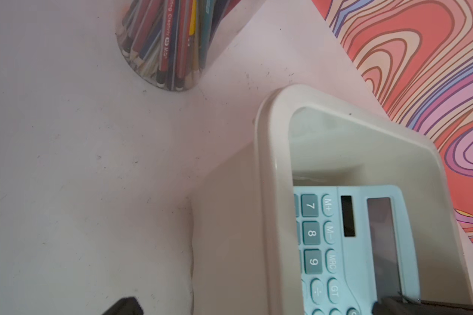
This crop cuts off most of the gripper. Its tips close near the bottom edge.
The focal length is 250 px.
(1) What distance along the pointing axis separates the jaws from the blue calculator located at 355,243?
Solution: I'd say 0.098 m.
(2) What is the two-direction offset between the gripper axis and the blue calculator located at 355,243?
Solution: It's 0.085 m to the right and 0.056 m down in the gripper's frame.
